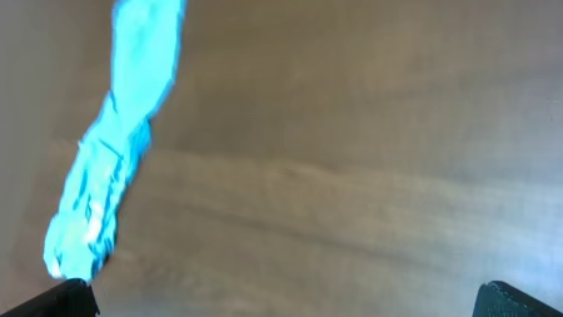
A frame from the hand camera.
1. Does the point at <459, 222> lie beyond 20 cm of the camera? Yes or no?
Yes.
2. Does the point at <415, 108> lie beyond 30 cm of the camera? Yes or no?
Yes.
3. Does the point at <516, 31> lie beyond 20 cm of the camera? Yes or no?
Yes.
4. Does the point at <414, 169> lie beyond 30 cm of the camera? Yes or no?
Yes.
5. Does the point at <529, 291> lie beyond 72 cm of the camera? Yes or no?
No.
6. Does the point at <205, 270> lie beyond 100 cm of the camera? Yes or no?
No.
